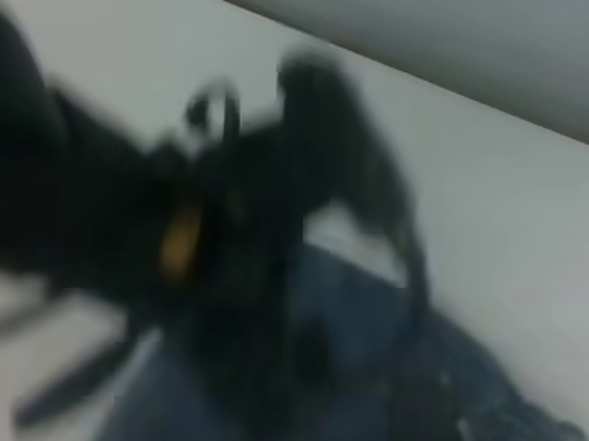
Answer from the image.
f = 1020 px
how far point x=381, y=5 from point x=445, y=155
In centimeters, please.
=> ~13 cm
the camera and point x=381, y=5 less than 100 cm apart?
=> yes
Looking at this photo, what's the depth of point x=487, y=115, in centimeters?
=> Estimated at 71 cm.
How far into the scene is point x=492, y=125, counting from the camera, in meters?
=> Maybe 0.70 m.
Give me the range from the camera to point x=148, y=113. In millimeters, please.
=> The depth is 760 mm.
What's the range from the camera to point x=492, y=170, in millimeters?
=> I'd estimate 686 mm.
